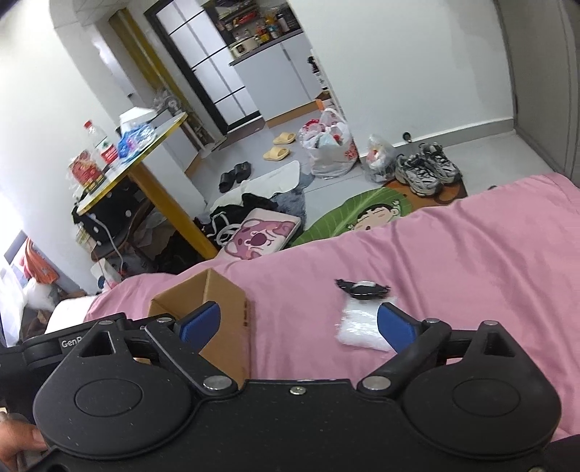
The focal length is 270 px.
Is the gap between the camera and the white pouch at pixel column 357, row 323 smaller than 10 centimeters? nope
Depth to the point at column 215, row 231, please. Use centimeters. 131.5 centimeters
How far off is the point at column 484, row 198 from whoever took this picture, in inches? 13.4 inches
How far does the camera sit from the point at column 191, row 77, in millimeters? 2475 millimeters
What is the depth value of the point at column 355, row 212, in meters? 1.156 meters
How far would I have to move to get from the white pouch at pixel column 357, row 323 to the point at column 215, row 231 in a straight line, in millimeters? 1133 millimeters
